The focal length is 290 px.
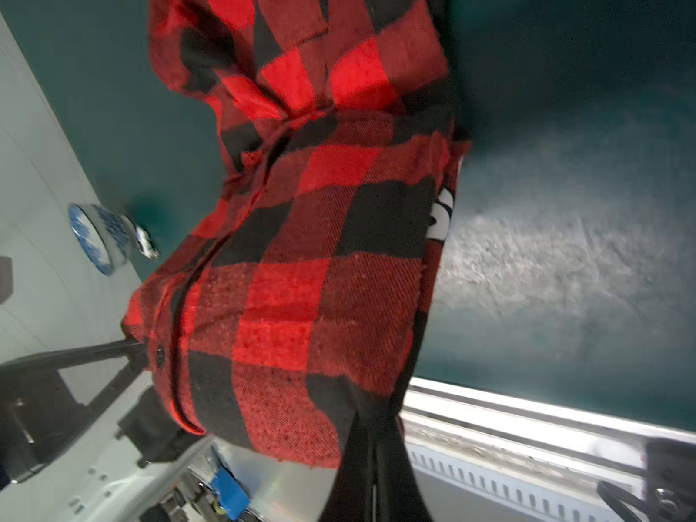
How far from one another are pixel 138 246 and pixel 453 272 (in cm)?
53.5

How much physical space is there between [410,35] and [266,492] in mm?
864

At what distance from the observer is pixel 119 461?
0.363m

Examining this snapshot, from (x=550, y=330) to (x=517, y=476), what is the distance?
0.152 metres

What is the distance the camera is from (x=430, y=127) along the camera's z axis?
0.455ft

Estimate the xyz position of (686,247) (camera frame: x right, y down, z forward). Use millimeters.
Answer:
(177, -7, 141)

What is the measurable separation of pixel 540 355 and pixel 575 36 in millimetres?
186

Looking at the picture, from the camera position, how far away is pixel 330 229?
0.402ft

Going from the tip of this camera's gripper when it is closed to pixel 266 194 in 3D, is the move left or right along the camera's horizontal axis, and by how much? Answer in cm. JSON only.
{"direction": "left", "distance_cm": 4.7}

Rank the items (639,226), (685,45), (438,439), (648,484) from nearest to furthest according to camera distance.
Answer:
(685,45) → (639,226) → (648,484) → (438,439)

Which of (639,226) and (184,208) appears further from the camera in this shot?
(184,208)

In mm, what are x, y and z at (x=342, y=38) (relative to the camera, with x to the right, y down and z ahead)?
(-3, -126, 175)

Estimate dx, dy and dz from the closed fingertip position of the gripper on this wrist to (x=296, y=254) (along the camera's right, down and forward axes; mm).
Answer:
(-26, -51, 29)

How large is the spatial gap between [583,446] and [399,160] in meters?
0.250

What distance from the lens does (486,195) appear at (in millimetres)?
187

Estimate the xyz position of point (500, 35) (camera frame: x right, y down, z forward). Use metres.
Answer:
(0.084, -0.116, 0.152)

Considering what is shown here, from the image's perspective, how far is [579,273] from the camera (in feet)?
0.571

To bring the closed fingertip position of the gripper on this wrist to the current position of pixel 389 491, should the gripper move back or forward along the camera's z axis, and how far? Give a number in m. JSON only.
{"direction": "back", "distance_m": 0.029}

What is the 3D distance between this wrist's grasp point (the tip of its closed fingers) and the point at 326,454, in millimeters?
20

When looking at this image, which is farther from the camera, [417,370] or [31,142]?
[31,142]

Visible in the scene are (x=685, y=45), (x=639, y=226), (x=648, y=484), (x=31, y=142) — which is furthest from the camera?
(x=31, y=142)

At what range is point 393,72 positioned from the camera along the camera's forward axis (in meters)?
0.166

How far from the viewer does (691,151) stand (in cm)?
12.8

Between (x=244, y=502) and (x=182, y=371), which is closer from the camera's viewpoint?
(x=182, y=371)

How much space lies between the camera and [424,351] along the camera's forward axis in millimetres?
270

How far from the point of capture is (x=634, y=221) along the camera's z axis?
149 mm

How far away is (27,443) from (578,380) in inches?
13.89
